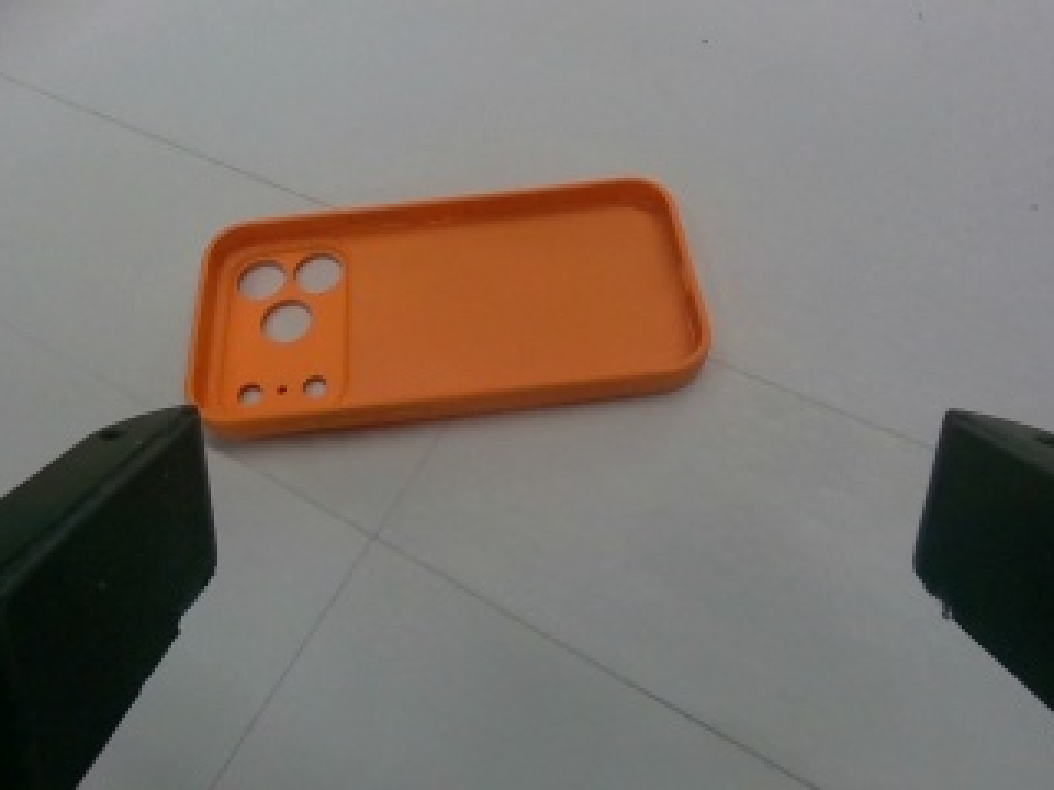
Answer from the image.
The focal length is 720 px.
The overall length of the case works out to 15.9 cm.
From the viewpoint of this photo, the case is 22.9 cm away.
